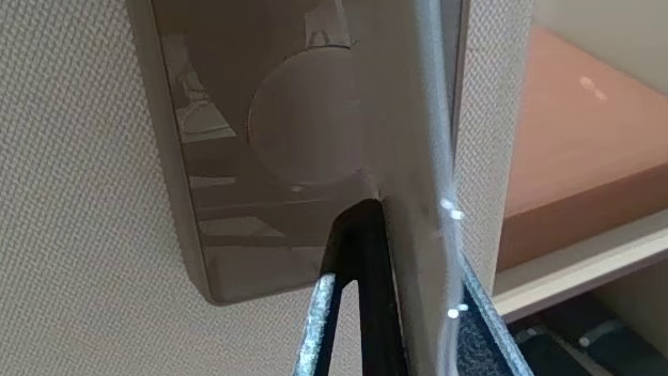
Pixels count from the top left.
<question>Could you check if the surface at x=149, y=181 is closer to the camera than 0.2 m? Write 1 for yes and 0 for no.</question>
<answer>1</answer>
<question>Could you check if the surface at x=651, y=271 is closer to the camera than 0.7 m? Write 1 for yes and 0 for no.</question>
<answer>0</answer>
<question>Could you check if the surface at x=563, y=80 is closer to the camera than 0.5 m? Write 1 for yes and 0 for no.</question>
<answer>0</answer>
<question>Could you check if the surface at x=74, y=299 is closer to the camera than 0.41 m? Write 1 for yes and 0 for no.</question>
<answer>1</answer>
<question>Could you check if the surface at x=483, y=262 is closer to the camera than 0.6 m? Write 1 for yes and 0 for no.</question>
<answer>1</answer>
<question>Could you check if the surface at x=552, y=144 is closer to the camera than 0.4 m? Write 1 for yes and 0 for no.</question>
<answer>0</answer>
